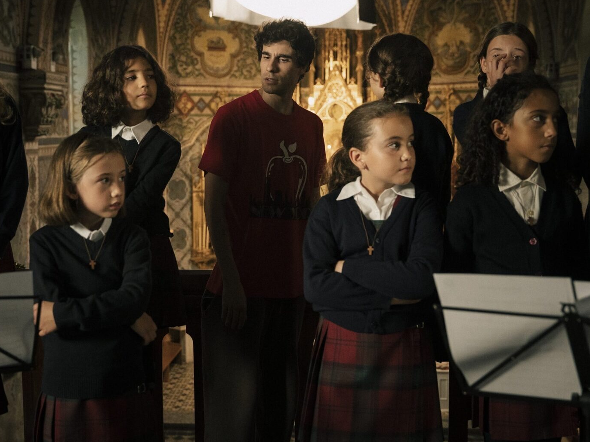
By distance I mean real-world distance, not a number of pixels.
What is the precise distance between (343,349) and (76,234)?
929 millimetres

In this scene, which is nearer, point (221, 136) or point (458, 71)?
point (221, 136)

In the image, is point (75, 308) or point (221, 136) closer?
point (75, 308)

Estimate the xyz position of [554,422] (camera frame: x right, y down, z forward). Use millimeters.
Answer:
(809, 628, 2547)

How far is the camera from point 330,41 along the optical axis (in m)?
14.8

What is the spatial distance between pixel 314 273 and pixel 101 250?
0.68m

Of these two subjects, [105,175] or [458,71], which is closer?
[105,175]

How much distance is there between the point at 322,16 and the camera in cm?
266

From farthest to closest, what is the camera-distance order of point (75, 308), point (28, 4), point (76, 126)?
point (76, 126) → point (28, 4) → point (75, 308)

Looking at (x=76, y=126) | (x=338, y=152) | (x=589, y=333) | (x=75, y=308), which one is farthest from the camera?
(x=76, y=126)

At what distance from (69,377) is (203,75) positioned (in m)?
13.0

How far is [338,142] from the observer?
47.5 feet

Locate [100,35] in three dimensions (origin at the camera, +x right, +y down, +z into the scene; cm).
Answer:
(-289, -276, 1174)

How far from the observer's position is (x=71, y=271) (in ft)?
8.25

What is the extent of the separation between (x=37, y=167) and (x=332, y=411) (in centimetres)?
780

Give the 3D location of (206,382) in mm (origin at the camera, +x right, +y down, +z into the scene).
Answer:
(-335, 613, 3049)

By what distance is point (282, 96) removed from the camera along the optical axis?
3006mm

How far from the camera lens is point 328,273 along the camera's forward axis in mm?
2548

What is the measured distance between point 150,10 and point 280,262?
12.2 meters

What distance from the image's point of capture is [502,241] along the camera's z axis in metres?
2.57

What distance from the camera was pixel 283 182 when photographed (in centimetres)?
302

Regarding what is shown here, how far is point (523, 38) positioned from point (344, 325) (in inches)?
59.3

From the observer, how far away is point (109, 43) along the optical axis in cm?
1179
